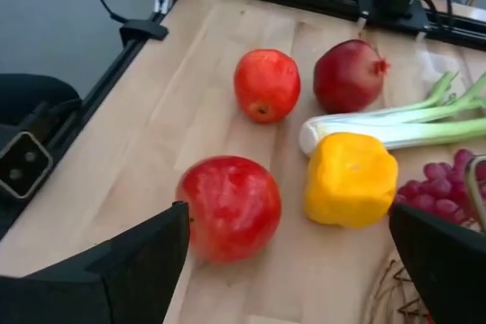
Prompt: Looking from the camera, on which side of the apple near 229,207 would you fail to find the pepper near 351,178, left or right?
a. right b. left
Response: b.

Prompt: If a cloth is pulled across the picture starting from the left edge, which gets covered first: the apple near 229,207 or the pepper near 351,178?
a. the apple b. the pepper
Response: a.

